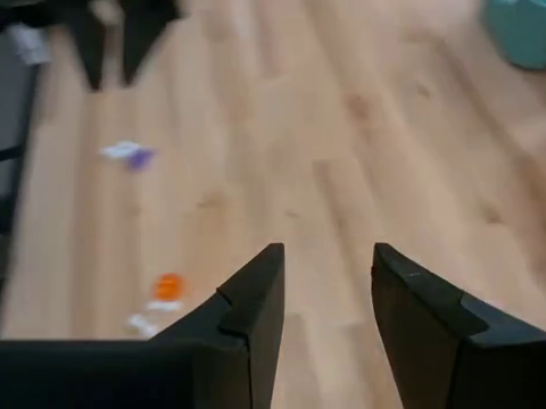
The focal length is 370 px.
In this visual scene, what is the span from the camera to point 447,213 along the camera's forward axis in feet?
0.98

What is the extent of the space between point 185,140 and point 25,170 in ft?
0.65

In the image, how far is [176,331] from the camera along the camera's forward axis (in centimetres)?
6.2

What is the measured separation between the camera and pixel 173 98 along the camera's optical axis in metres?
0.44

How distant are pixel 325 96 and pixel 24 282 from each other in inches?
13.82

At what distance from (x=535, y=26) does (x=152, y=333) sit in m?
0.42

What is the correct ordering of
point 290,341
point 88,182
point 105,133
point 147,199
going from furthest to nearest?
point 105,133 → point 88,182 → point 147,199 → point 290,341

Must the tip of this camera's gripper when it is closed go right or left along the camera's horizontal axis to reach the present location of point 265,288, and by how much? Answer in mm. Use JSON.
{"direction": "left", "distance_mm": 20}

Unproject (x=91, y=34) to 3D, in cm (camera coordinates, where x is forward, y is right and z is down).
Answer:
(26.0, -12.3, -11.6)

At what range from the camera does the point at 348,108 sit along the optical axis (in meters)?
0.37

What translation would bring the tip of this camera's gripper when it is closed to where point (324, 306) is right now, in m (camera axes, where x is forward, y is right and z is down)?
(0.181, 0.023, 0.062)

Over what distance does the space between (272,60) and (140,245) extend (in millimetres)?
253

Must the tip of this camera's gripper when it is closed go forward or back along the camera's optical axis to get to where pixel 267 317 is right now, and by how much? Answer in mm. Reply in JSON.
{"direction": "back", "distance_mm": 36}

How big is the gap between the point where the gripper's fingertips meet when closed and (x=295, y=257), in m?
0.21

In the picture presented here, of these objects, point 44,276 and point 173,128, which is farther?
point 173,128

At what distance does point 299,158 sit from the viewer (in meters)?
0.36

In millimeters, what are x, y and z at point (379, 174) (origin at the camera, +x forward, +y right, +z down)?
(331, 97, -27)

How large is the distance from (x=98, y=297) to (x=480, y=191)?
347mm

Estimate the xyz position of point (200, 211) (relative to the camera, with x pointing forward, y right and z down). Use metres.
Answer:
(0.360, -0.068, 0.007)

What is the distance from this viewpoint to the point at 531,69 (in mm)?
341

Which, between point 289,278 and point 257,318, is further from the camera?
point 289,278

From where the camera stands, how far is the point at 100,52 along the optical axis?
0.27 metres

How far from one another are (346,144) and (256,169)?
0.297ft

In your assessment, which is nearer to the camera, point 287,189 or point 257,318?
point 257,318

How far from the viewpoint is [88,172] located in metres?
0.42

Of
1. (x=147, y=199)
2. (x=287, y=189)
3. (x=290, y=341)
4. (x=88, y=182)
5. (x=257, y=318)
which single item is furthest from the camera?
(x=88, y=182)

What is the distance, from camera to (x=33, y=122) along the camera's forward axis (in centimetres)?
48.3
